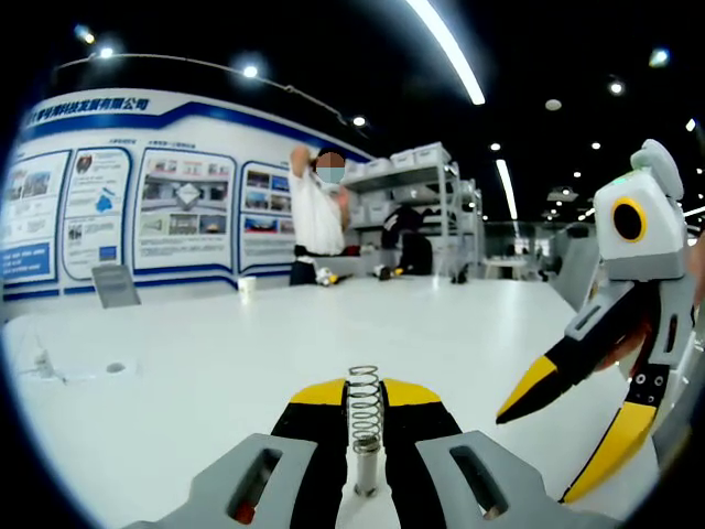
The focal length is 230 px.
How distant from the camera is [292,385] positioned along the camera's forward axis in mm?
259

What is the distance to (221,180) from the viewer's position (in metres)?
1.77

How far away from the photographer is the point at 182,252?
1.55 meters

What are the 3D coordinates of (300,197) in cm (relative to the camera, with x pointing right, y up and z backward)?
(-37.3, 45.9, -139.7)

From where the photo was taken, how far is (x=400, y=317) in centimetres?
57.3

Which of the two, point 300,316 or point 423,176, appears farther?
point 423,176

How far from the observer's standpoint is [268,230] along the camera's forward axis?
2229mm

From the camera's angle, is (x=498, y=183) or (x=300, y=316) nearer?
(x=300, y=316)

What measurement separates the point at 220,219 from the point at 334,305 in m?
1.70

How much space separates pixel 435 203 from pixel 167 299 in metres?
3.77

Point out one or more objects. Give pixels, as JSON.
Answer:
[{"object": "spring", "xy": [364, 402]}, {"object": "metal pin", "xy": [364, 472]}]

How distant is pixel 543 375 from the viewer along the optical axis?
9.0 centimetres

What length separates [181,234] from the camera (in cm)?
153.2

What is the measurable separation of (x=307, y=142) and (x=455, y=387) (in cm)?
293.2

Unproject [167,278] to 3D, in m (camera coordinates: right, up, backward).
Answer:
(-1.586, -0.065, -1.461)

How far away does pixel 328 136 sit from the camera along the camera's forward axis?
275.8 centimetres

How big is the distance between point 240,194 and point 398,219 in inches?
62.07
